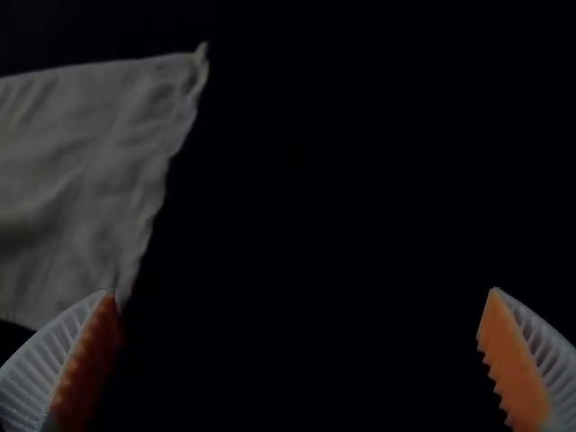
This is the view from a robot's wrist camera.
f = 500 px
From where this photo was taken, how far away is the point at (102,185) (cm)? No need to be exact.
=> 35 cm
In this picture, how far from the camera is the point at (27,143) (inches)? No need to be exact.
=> 15 in
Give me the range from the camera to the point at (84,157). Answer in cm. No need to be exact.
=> 37 cm
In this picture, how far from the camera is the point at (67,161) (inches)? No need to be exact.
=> 15 in
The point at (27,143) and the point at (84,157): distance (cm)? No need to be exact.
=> 8 cm
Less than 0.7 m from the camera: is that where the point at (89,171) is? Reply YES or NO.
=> YES
